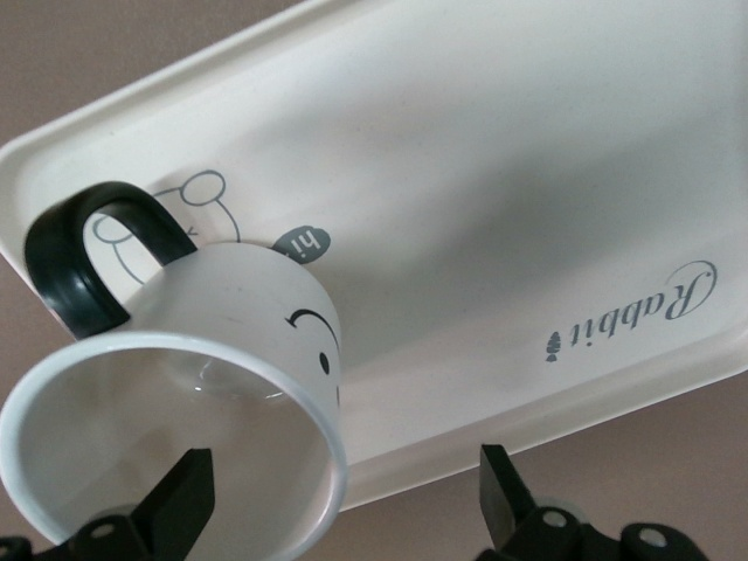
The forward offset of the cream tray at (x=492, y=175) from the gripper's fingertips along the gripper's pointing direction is 33 mm.
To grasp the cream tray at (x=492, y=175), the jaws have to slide right.
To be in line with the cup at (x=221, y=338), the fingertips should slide 30 mm left.
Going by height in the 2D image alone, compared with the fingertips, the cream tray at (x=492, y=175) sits higher.
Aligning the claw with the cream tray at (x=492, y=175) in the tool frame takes 58 mm right and 105 mm up.
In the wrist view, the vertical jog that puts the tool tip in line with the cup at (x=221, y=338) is 53 mm up.
